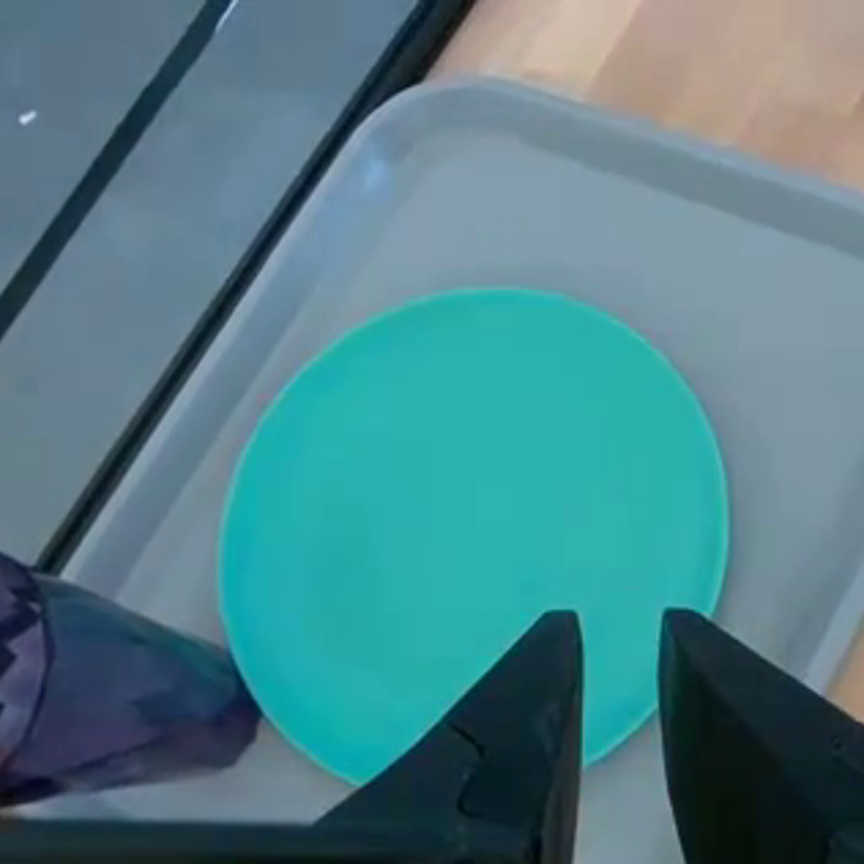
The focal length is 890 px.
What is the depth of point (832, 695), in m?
0.38
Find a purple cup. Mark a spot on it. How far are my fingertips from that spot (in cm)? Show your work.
Where the fingertips would meet: pixel (608, 655), depth ≈ 11.0 cm
Purple cup: pixel (91, 714), depth ≈ 31.5 cm
Ahead = object depth − fingertip depth = 31.5 − 11.0 = 20.5 cm
Right of the fingertips ≈ -16.6 cm
Down from the fingertips ≈ 5.8 cm
Total distance = √(ahead² + right² + down²) = √(20.5² + (-16.6)² + 5.8²) = 27.0 cm
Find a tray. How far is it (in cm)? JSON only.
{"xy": [797, 288], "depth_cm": 43.6}
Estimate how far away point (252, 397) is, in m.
0.49
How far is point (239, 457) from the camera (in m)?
0.48
